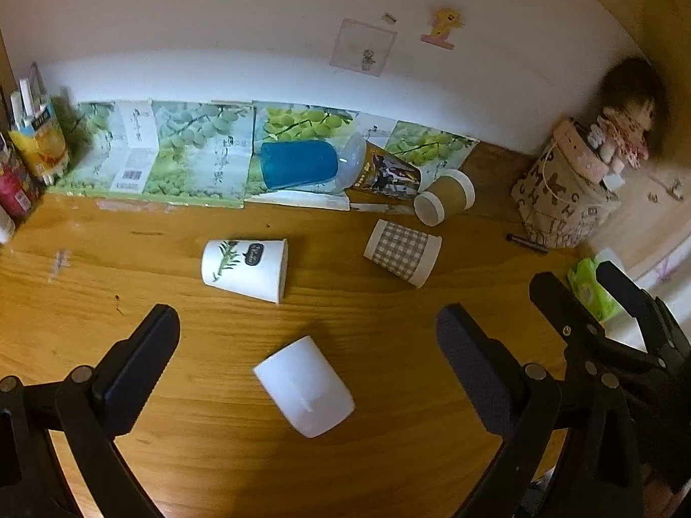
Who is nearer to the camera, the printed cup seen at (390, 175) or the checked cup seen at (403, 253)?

The checked cup

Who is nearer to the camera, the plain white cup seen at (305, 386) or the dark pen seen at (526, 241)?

The plain white cup

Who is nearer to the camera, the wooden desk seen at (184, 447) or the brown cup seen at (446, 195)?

The wooden desk

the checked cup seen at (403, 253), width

5.9 cm

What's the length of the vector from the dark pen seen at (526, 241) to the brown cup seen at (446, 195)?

21.7 cm

